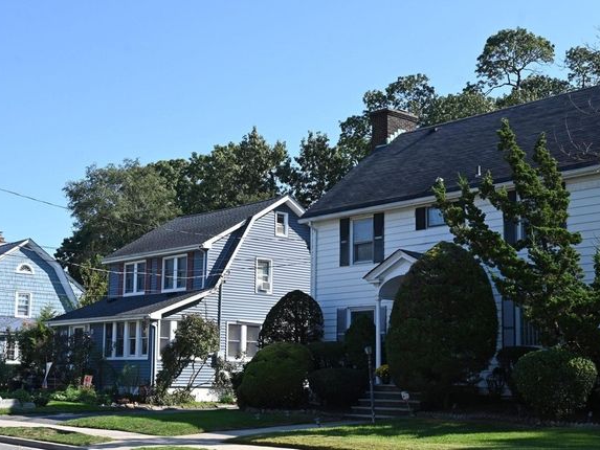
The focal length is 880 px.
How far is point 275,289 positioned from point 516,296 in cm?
2078

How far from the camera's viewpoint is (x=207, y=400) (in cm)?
3447

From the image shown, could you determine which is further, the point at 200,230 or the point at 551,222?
the point at 200,230

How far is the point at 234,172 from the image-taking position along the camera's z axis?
56835mm

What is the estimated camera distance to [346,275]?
27219 mm

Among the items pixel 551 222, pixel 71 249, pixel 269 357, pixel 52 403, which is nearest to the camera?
pixel 551 222

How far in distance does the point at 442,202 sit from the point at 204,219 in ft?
74.0

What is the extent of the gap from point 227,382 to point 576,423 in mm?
18335

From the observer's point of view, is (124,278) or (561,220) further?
(124,278)

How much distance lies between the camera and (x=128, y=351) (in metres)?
36.0

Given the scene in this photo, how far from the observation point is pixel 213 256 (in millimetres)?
36590

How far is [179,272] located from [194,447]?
21.5 m

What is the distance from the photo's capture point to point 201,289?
36055 millimetres

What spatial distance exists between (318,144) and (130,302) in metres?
21.1

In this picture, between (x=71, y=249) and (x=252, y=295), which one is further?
(x=71, y=249)

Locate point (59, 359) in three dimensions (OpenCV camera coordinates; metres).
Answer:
(-10.20, 5.70, 37.18)

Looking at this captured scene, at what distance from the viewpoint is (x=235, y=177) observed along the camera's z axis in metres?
57.0

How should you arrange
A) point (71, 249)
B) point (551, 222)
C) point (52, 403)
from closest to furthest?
point (551, 222) → point (52, 403) → point (71, 249)

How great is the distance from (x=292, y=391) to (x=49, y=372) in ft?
54.7

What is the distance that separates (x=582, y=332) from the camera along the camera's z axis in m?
18.2

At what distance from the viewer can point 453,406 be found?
2135 cm

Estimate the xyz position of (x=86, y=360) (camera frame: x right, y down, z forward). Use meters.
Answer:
(-8.97, 5.69, 36.85)

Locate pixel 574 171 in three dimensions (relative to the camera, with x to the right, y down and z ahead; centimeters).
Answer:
(666, -131, 2143)
